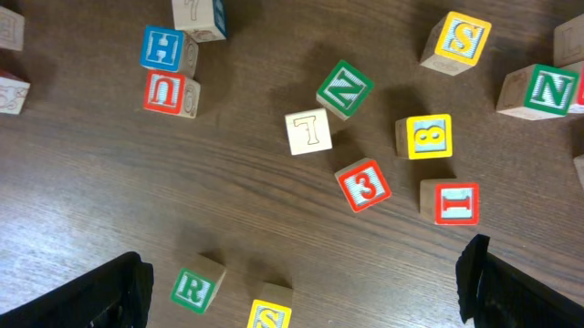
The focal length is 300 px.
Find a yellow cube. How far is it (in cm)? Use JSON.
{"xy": [422, 131], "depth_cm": 20.7}
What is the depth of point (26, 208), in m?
0.269
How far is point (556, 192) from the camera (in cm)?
23.1
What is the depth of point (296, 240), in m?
0.251
